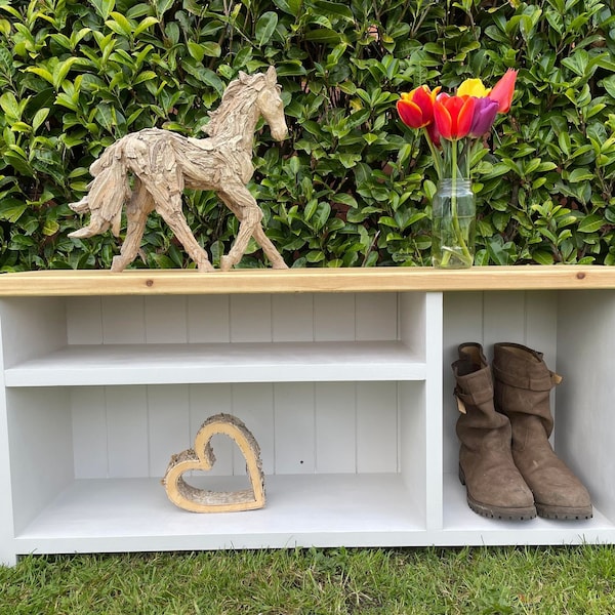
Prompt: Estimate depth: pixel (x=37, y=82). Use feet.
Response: 5.4

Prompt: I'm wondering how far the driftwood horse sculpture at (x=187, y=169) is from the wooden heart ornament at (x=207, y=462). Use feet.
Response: 1.6

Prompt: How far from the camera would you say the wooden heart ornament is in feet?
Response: 4.9

